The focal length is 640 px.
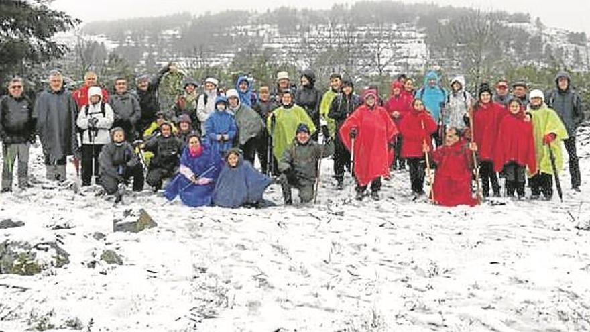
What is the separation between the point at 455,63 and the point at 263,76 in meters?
17.4

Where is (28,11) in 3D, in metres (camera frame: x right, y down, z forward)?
(-5.70, -3.30, 13.76)

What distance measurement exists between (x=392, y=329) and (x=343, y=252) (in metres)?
2.27

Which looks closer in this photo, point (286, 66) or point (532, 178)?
point (532, 178)

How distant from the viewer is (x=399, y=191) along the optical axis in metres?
11.6

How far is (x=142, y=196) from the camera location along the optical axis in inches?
412

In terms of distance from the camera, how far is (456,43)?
34781 mm

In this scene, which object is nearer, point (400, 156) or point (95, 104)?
point (95, 104)

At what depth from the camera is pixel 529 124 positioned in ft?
35.4

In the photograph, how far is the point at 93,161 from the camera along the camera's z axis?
11.2 metres

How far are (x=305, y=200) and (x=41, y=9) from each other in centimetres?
800

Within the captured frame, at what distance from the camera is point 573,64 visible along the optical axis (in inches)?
1428

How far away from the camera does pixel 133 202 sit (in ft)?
32.6

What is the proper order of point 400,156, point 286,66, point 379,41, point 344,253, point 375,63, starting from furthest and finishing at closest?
1. point 379,41
2. point 375,63
3. point 286,66
4. point 400,156
5. point 344,253

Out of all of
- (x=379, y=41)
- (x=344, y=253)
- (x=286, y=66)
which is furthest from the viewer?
(x=379, y=41)

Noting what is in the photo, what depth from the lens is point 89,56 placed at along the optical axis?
3991 centimetres

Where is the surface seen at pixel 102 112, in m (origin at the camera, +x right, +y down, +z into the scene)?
(-3.22, -0.90, 10.80)

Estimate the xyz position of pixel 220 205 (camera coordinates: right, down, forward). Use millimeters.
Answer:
(-1126, 601, 9781)

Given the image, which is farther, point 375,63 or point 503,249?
point 375,63

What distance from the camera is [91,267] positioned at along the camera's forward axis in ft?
21.6

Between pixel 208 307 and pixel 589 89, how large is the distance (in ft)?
71.6

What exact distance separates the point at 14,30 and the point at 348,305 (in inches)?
444

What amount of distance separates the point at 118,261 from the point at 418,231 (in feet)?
13.0
